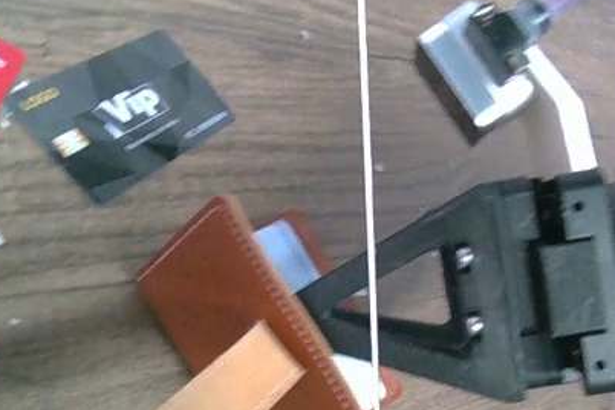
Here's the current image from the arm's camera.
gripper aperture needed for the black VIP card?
My estimate is 0.053 m.
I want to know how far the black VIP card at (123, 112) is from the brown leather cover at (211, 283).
~0.111 m
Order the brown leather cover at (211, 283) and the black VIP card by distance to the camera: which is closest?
That's the brown leather cover.
